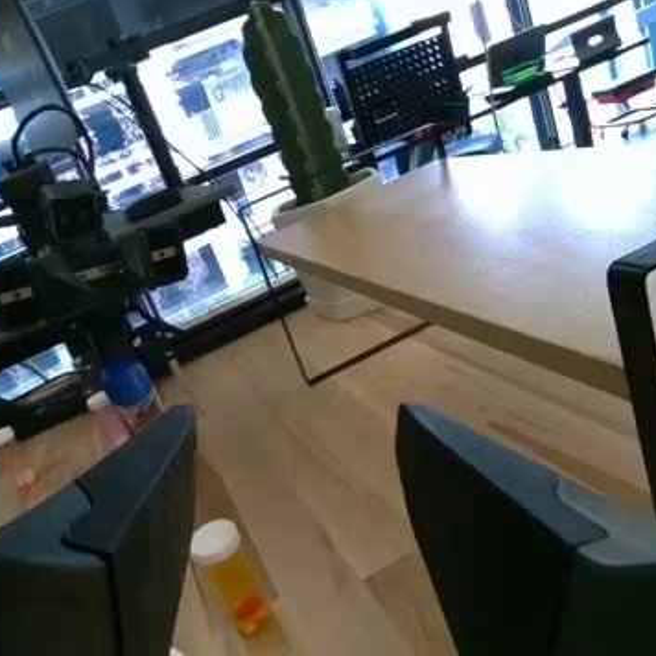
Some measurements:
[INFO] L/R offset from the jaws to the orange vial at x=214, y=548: left 3 cm
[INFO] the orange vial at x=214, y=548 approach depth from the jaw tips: 15 cm
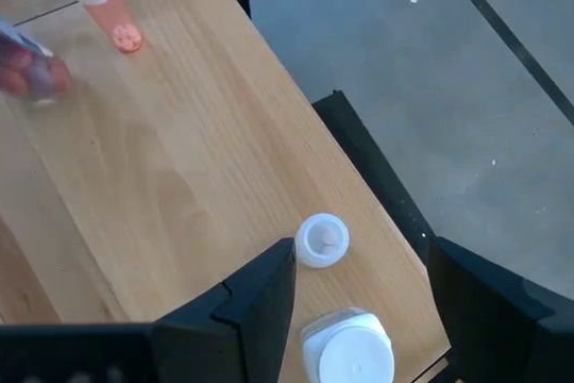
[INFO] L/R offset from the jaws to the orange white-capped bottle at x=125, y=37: left 18 cm
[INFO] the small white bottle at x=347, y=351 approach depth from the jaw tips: 4 cm
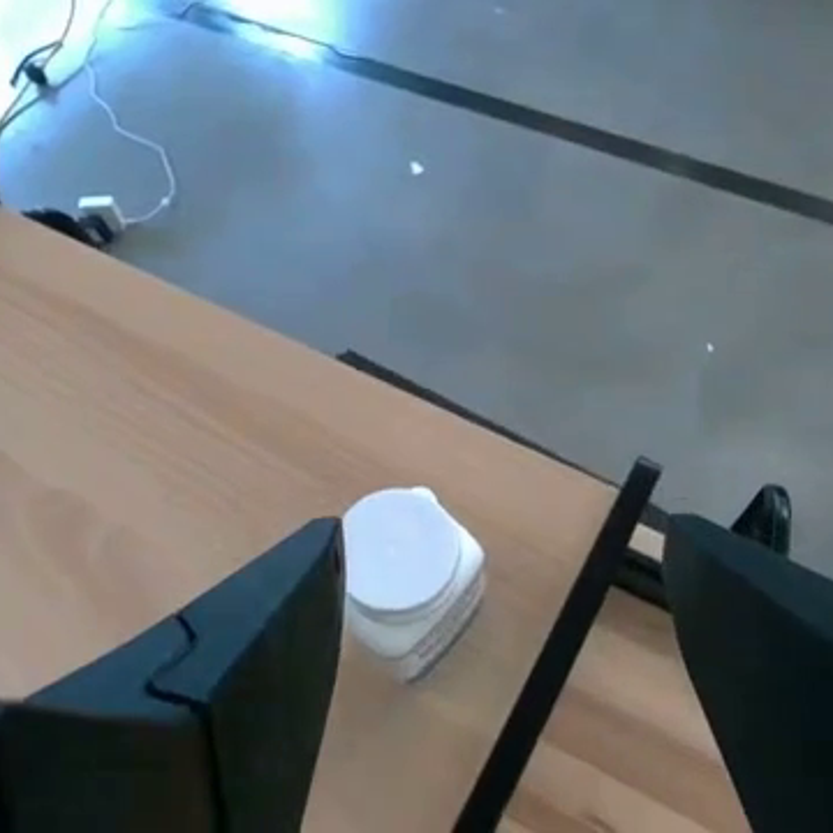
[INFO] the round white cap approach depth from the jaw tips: 11 cm
